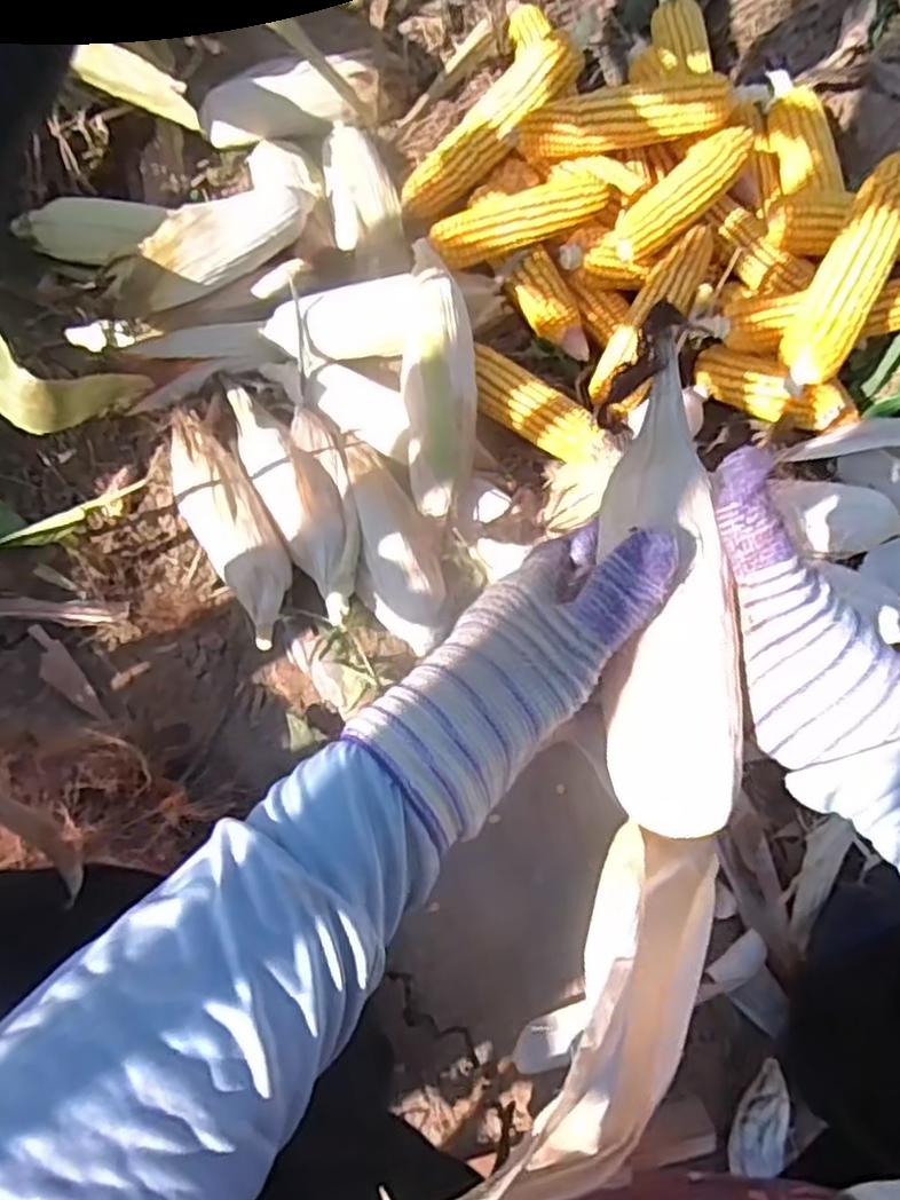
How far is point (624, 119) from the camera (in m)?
0.73
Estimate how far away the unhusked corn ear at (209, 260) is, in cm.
75.8
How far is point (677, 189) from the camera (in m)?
0.70
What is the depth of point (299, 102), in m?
0.82
